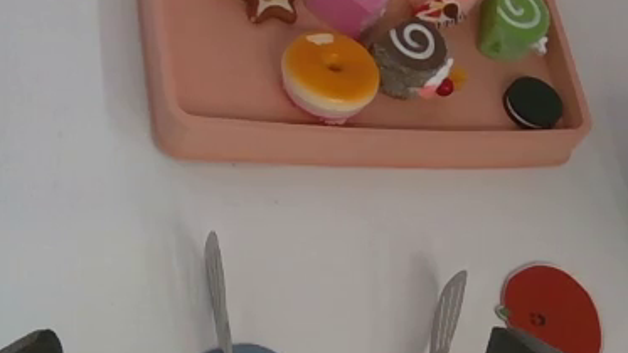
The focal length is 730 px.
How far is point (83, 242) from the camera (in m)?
0.461
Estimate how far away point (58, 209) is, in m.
0.466
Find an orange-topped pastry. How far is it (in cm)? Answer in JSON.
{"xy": [325, 64], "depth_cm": 50.9}
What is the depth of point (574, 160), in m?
0.594
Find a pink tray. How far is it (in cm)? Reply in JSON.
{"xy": [228, 118], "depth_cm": 47.8}
